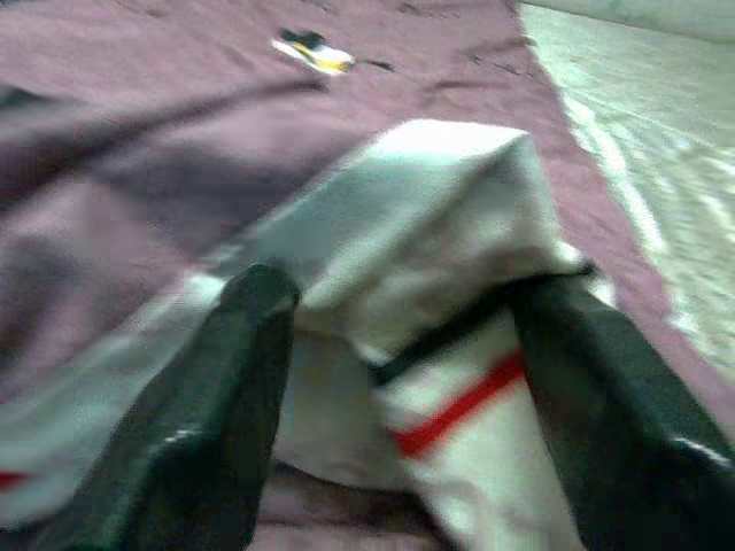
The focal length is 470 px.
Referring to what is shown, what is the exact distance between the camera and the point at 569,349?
0.075m

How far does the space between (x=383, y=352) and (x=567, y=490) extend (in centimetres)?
4.4

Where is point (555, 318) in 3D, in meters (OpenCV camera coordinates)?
(0.031, 0.008, 0.080)

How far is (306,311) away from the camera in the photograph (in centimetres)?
10.1

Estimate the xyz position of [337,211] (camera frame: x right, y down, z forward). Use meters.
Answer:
(-0.007, -0.012, 0.098)

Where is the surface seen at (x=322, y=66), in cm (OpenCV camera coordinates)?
(-4.8, -20.7, 47.4)

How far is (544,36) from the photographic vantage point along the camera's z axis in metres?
0.870

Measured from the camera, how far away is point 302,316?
102 mm

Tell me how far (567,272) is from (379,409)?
53 mm

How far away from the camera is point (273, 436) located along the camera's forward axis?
8.4 centimetres

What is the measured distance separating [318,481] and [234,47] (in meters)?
0.463

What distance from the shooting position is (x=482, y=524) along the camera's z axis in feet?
0.315

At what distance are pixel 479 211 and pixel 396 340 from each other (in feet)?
0.110

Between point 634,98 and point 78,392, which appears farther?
point 634,98

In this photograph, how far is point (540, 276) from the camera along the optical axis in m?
0.092

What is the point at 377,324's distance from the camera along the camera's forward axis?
102 millimetres

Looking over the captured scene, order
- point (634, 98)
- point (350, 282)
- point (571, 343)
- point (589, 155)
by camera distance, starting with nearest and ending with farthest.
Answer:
point (571, 343) → point (350, 282) → point (589, 155) → point (634, 98)

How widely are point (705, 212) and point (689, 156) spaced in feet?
0.432

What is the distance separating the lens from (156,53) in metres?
0.429

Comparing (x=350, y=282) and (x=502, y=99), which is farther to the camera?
(x=502, y=99)

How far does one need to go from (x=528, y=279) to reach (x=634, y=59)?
3.079 feet

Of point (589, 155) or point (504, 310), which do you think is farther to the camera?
point (589, 155)

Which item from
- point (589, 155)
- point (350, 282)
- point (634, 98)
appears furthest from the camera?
point (634, 98)
